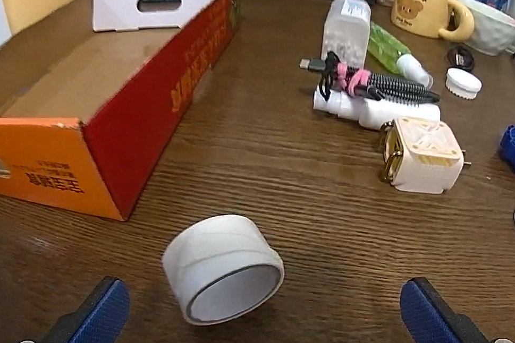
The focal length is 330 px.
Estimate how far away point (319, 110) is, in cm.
25.2
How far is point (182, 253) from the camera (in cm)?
11.6
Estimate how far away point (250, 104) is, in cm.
25.5
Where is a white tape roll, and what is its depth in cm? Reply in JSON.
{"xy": [223, 268], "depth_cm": 10.8}
